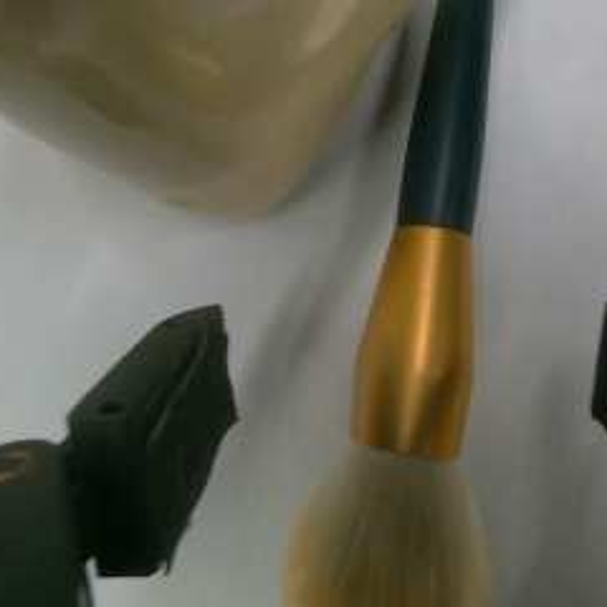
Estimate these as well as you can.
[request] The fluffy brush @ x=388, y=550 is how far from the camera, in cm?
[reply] 9.5 centimetres.
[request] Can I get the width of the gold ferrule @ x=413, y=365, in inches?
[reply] 0.9 inches.
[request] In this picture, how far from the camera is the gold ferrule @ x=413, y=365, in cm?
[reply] 10.7 centimetres.
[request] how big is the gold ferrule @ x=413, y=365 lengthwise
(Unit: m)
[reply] 0.045 metres.
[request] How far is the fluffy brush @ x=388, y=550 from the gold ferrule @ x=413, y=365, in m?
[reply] 0.033 metres.
